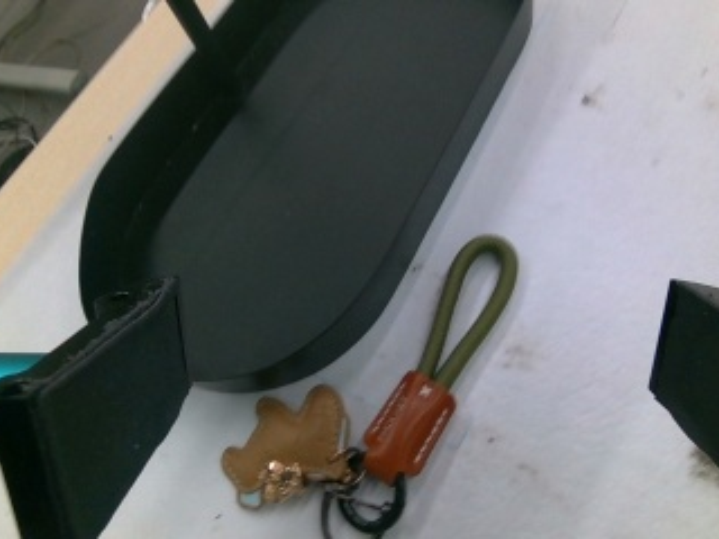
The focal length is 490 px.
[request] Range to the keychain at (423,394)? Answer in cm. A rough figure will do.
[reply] About 18 cm
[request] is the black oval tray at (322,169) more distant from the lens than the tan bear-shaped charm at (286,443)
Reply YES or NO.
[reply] YES
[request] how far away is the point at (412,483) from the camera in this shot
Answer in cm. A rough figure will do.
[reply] About 18 cm
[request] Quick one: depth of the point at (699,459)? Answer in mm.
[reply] About 160 mm
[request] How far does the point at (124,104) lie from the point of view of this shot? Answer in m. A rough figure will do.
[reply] About 0.34 m
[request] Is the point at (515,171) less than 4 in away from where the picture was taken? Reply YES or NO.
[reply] NO
